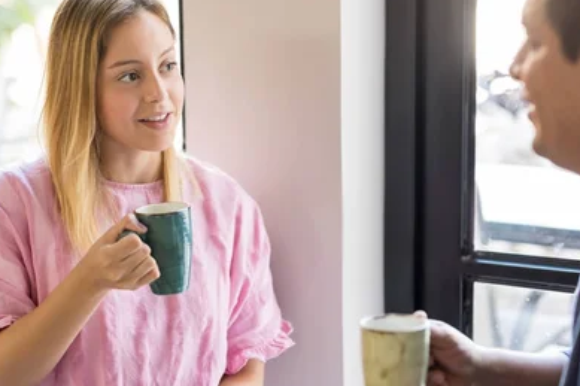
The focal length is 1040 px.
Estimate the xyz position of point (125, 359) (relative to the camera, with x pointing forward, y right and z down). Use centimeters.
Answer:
(184, -29, 30)

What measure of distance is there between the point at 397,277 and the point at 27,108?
112cm

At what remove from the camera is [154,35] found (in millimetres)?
1865

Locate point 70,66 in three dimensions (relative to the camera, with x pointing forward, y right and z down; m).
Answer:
(1.84, -0.39, -0.22)

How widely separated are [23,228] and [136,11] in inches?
17.2

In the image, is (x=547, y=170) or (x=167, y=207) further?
(x=547, y=170)

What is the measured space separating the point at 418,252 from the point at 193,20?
645mm

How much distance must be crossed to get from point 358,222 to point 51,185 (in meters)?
0.58

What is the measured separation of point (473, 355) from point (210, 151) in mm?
853

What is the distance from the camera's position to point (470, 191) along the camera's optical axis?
202 centimetres

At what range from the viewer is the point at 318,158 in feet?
6.40

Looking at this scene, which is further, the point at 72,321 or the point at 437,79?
the point at 437,79

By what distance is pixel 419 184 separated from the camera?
2.06 metres

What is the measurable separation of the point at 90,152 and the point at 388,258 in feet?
2.07

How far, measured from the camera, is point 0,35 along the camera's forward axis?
263 cm

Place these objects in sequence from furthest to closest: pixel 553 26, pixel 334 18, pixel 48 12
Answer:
1. pixel 48 12
2. pixel 334 18
3. pixel 553 26

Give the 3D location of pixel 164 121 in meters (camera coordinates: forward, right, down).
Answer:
(1.85, -0.22, -0.13)

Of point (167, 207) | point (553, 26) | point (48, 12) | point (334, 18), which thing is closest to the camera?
point (553, 26)

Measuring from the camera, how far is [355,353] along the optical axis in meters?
2.01

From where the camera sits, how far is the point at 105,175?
1922 mm

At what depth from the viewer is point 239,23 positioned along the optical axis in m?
2.02

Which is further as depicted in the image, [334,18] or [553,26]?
[334,18]

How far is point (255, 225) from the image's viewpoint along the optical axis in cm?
199
